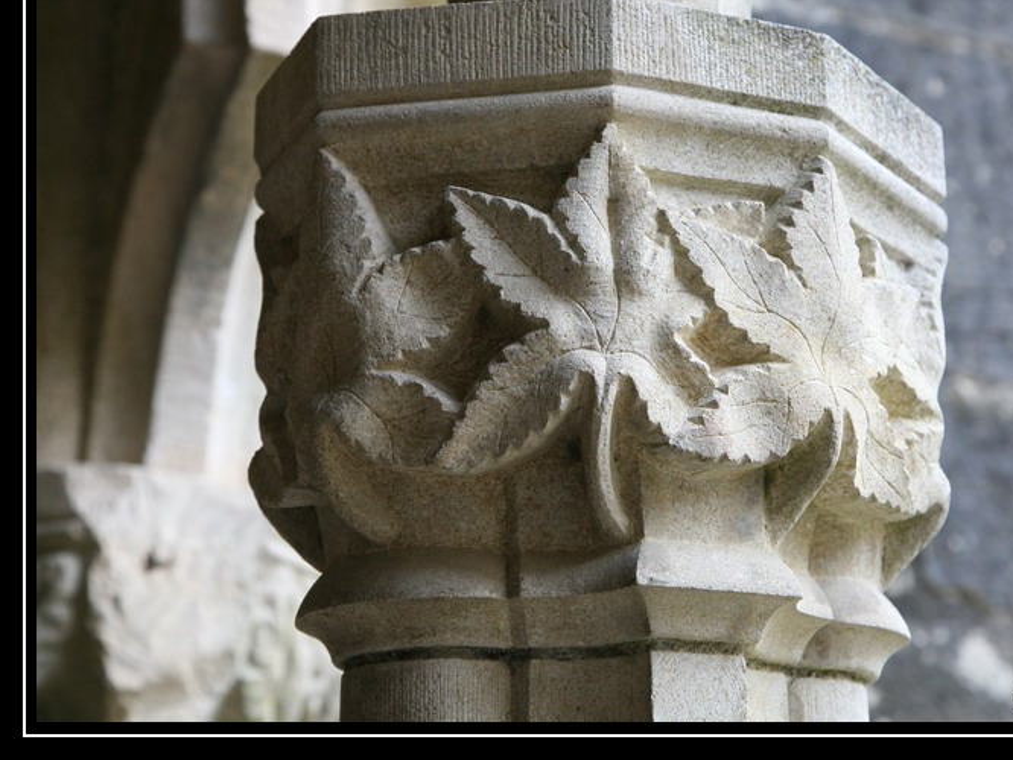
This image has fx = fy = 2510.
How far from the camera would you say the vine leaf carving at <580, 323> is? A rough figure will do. Close to 1.14 metres.
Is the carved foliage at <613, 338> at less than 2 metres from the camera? yep
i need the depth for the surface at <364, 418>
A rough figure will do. The camera is 1.16 metres from the surface at <364, 418>.
